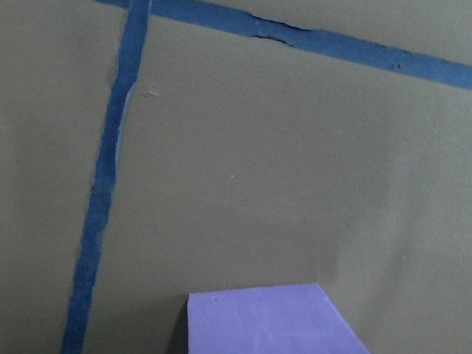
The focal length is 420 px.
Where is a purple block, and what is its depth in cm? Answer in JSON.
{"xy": [273, 337], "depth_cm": 15.2}
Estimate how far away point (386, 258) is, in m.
0.20
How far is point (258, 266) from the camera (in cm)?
19.2
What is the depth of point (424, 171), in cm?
19.0
